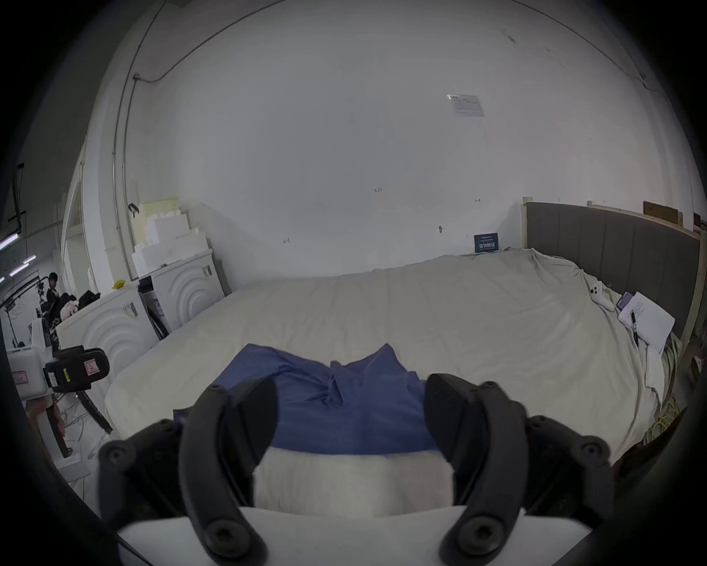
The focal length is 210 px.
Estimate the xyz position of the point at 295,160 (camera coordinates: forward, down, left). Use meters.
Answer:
(1.145, -0.772, 0.367)

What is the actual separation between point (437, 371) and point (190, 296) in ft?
4.604

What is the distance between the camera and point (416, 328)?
0.580m

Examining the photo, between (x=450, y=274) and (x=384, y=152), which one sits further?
(x=384, y=152)

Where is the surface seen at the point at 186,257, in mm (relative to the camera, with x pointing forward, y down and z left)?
(1121, -176, 1131)

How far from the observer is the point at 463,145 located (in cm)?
98.0

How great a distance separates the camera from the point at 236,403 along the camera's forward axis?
0.067 metres

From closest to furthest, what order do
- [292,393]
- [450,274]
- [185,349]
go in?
[292,393] < [185,349] < [450,274]

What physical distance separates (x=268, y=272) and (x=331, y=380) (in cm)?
120.0

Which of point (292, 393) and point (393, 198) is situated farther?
point (393, 198)

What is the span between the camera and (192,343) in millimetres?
682

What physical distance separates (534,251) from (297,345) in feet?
3.971

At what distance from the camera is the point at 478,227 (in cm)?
113.7

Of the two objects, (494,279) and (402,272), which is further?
(402,272)

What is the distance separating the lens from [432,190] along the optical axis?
1.112 metres

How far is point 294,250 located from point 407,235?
0.735 metres

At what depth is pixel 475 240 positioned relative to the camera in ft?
3.825

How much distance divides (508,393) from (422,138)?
1.292m

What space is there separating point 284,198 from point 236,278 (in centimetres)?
74.8

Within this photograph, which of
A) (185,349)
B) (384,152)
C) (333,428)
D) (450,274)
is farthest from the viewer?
(384,152)

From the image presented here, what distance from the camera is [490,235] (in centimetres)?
113.9

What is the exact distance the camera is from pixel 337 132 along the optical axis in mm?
1058

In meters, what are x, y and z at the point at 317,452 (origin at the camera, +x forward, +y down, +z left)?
(0.278, 0.288, 0.061)
